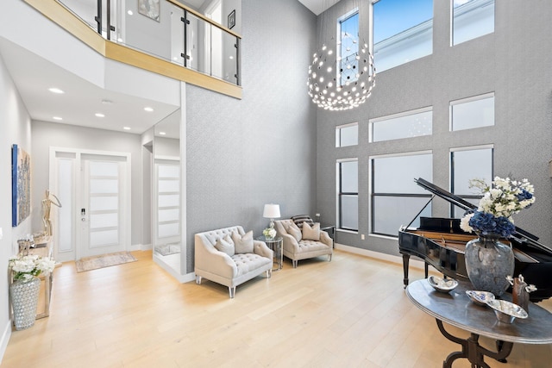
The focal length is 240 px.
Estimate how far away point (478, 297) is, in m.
1.952
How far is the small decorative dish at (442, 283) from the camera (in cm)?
218.6
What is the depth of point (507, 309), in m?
1.744
